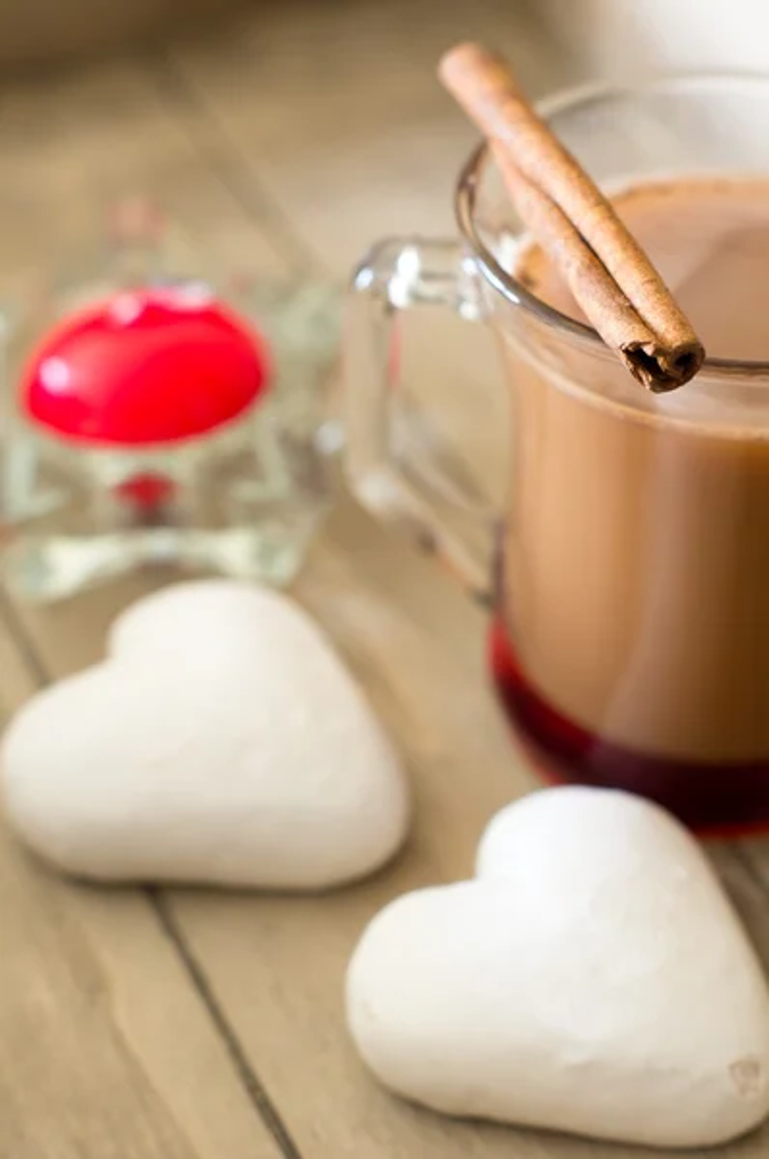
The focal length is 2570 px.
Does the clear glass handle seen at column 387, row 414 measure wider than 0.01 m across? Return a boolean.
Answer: true
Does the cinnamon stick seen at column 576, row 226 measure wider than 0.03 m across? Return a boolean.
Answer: false
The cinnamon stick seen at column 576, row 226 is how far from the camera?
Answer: 16.6 in
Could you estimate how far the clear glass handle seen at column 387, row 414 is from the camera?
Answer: 18.9 in
